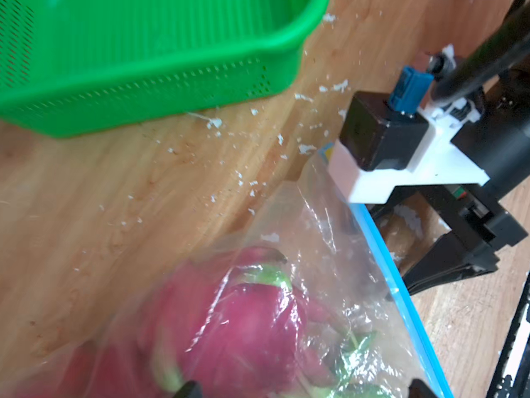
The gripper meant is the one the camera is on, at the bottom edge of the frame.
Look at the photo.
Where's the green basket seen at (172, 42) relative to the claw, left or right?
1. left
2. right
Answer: 1
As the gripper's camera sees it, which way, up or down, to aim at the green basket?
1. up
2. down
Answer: 1
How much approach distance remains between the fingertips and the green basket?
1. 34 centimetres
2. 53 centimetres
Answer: 1
